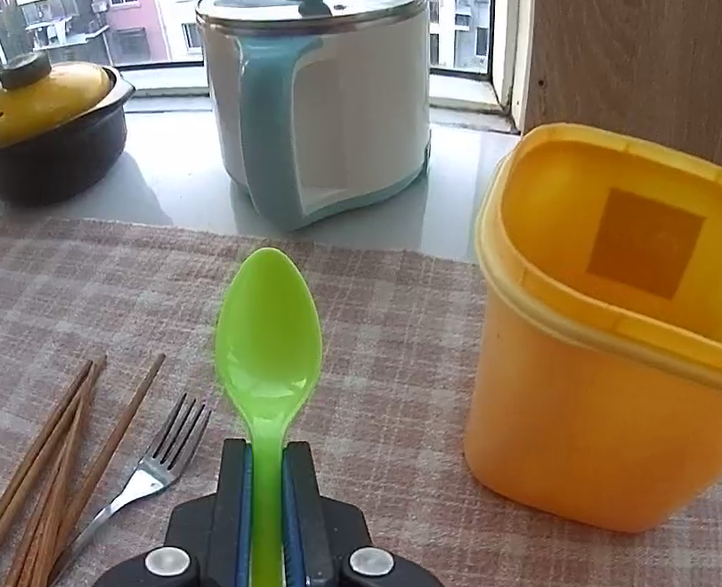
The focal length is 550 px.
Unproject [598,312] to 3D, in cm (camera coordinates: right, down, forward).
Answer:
(6.7, 0.5, 14.4)

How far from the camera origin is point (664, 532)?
0.233 meters

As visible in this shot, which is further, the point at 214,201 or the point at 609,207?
the point at 214,201

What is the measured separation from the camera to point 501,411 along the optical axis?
0.208 m

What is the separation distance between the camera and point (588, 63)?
376 mm

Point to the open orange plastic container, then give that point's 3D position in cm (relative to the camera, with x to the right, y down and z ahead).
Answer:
(636, 405), at (9.1, 3.5, 16.0)

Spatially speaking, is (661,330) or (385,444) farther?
(385,444)

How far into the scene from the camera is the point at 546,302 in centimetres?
15.1

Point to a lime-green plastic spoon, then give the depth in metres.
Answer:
[268, 343], 0.128 metres

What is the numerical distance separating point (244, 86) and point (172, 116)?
28.8cm

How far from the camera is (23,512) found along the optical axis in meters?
0.233

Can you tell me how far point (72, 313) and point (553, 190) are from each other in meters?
0.306

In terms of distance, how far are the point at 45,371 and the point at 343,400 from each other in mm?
187

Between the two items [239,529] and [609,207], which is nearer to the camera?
[239,529]

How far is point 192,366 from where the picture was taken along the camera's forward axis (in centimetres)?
30.6

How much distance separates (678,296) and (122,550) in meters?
0.301

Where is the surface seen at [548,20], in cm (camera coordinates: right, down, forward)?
(15.2, -20.5, 36.5)

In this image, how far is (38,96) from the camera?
0.385 meters

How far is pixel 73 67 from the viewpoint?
42.7cm

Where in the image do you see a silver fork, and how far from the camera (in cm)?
[155,459], 26.2 cm
